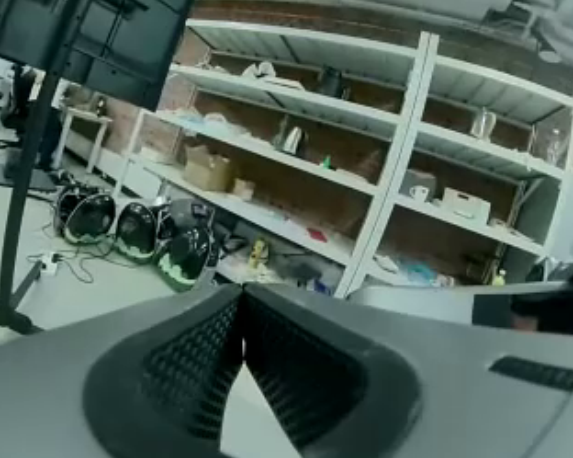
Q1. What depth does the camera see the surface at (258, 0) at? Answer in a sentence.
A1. That's 7.2 ft.

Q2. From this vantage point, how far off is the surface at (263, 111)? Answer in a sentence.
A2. That's 7.7 ft.

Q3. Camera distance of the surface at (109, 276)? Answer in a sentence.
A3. It's about 4.8 ft away.

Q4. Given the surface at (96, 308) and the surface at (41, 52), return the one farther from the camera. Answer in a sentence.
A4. The surface at (96, 308) is the more distant one.

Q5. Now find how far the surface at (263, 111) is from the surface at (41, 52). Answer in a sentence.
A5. They're about 6.5 ft apart.

